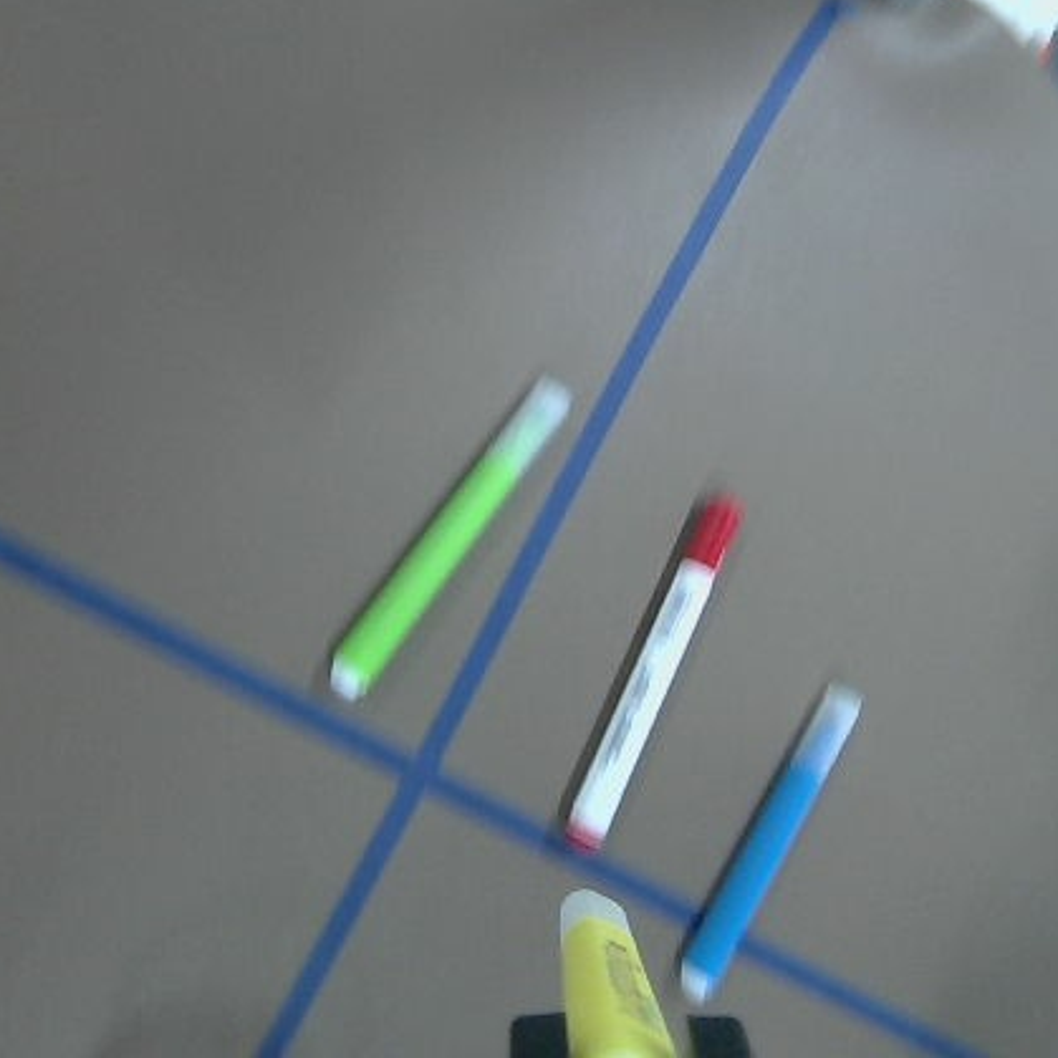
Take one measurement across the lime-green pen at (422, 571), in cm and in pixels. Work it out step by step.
Real size ≈ 15.3 cm
Edges: (337, 690), (559, 384)
Size in the image = √((559 − 337)² + (690 − 384)²) = 378 px
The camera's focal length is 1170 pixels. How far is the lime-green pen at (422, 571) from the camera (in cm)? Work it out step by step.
Depth = focal length × real size ÷ size in the image = 1170 × 15.3 ÷ 378 = 47.4 cm
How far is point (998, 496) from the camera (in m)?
0.57
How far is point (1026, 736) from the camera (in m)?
0.55
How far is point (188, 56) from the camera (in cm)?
45.0
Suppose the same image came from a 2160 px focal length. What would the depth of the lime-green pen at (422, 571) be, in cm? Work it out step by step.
Depth = focal length × real size ÷ size in the image = 2160 × 15.3 ÷ 378 = 87.4 cm
